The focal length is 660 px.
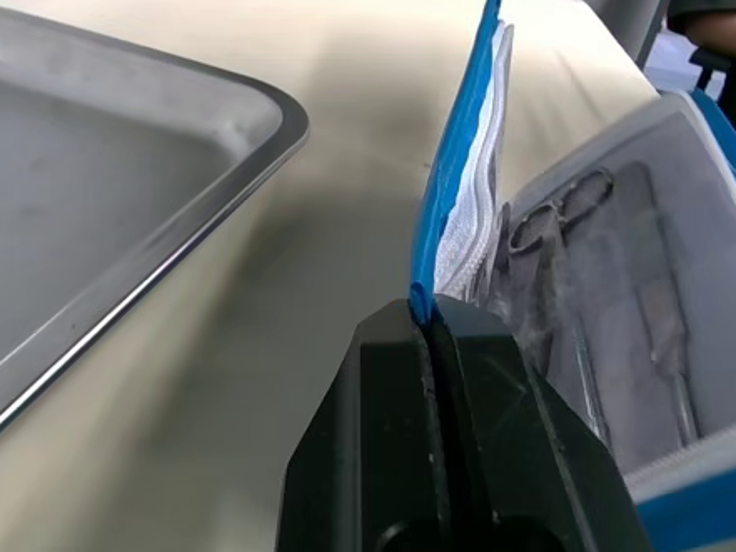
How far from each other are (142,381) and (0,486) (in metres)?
0.040

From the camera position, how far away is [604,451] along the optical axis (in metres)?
0.067

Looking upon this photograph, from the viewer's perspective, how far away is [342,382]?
74 mm

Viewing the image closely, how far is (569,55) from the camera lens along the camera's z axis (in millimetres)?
487

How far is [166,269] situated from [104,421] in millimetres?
43

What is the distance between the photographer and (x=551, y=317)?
180mm

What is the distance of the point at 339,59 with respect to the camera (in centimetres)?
39.8

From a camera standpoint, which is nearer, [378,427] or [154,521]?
[378,427]

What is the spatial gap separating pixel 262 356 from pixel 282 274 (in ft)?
0.127

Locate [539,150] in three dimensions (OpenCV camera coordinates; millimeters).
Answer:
(88, -64, 334)

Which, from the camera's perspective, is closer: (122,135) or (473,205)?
(473,205)

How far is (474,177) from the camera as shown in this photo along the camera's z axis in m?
0.131

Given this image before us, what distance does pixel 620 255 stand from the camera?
177mm

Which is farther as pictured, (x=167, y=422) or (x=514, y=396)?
(x=167, y=422)

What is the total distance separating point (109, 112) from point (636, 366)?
0.251m

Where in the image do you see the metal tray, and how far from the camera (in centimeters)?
(22,205), 22.9 centimeters

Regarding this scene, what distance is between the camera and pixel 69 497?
141mm

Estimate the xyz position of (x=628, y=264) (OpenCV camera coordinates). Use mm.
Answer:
(68, -3, 172)
